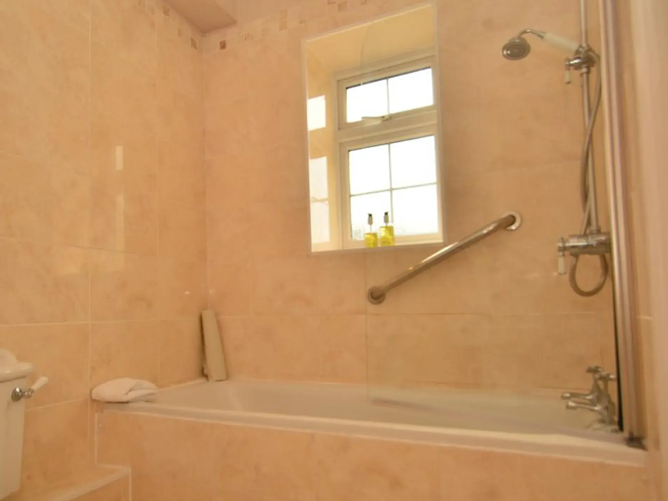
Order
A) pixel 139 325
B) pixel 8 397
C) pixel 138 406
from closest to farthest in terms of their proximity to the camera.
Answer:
pixel 8 397, pixel 138 406, pixel 139 325

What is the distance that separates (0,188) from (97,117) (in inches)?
21.4

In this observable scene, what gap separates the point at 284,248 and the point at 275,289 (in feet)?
0.70

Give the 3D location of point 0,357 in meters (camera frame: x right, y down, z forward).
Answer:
(-1.06, 0.34, 1.30)

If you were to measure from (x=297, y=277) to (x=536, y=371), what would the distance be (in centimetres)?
114

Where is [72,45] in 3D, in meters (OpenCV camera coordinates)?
(-1.05, -0.81, 1.74)

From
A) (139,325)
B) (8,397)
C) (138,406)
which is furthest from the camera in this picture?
(139,325)

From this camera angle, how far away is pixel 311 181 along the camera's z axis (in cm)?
222

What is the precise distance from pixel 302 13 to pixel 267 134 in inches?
24.5

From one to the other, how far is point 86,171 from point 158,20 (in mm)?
968

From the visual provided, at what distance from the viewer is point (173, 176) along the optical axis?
2.21m

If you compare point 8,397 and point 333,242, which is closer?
point 8,397

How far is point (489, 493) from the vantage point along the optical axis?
1.12 metres

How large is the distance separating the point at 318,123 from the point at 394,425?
150 cm

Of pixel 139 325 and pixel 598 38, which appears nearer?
pixel 598 38

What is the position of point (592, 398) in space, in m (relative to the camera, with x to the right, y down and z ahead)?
(0.73, 0.43, 1.30)

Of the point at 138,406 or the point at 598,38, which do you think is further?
the point at 138,406

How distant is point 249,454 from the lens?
4.51ft

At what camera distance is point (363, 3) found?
2.21 metres

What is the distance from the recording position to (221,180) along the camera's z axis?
7.99ft

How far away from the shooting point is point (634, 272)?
45.6 inches

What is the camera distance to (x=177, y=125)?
7.49ft

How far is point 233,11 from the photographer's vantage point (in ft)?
8.09
